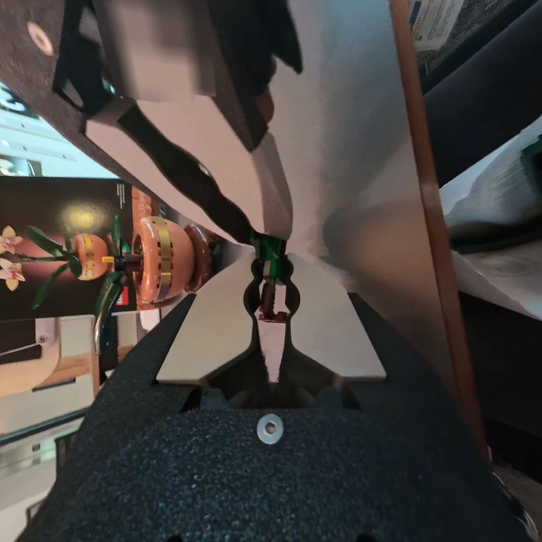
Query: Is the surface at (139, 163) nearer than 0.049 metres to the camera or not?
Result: No
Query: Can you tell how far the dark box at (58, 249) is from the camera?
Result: 0.30 metres
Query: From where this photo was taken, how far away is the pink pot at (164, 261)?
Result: 0.19 metres
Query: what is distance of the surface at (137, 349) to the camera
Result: 0.07 metres
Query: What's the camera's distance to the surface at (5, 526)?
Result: 2.98 metres
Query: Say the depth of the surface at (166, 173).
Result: 0.10 metres
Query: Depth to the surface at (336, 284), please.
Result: 0.10 metres
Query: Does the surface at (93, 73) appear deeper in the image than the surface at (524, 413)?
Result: No
